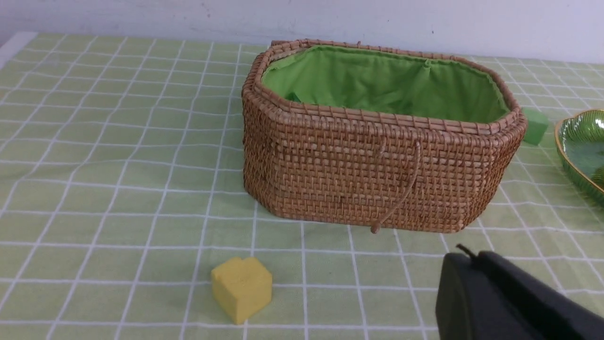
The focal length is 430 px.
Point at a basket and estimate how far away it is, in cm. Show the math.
Pixel: (377, 180)
Endpoints: (243, 122), (513, 156)
Span in the image = √((513 − 243)² + (156 − 122)²) = 272 px
Real span ≈ 25.7 cm
Depth = focal length × real span / span in the image = 430 × 25.7 / 272 = 40.6 cm
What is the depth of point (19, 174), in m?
0.445
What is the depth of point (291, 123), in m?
0.365
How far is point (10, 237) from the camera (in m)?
0.379
